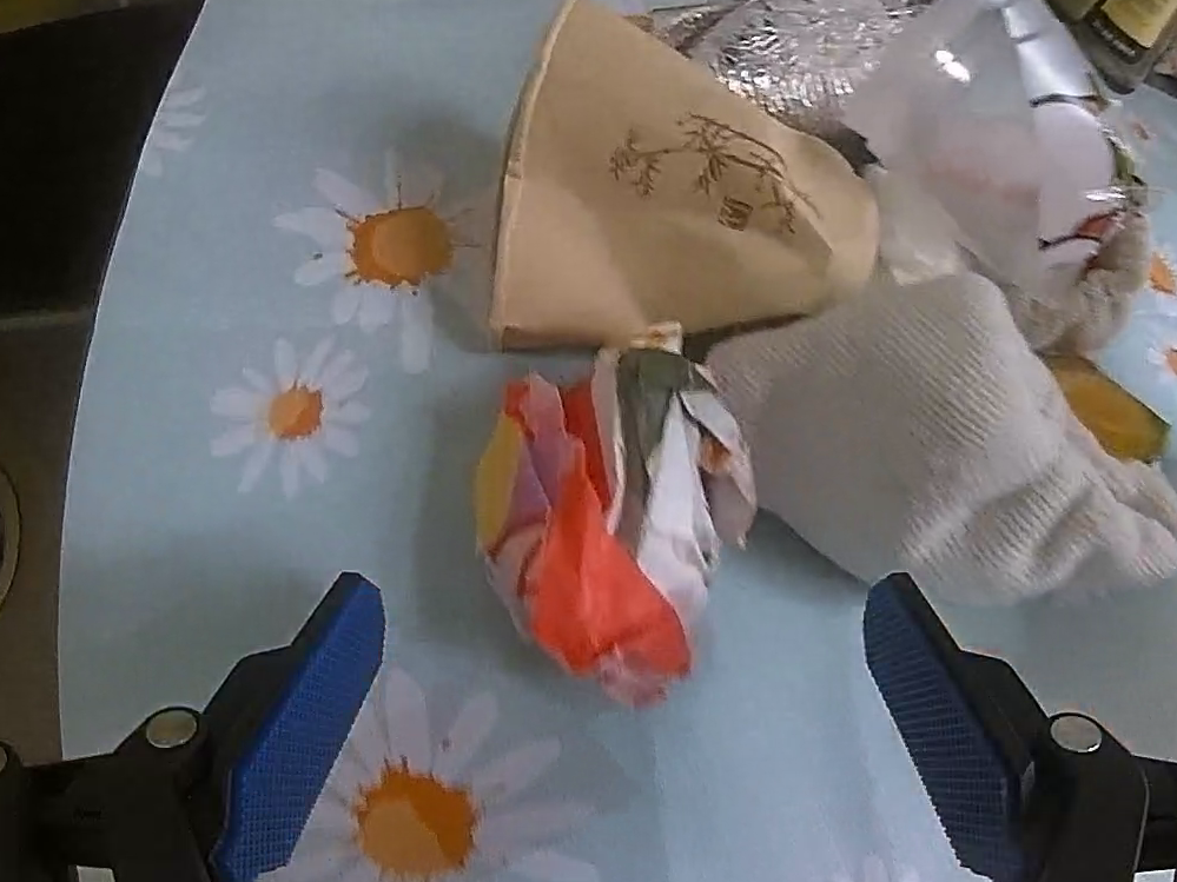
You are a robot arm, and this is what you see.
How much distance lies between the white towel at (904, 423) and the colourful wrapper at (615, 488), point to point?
Approximately 5.1 centimetres.
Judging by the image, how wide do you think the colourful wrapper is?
Approximately 5.0 centimetres.
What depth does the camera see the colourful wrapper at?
Approximately 11.6 centimetres.
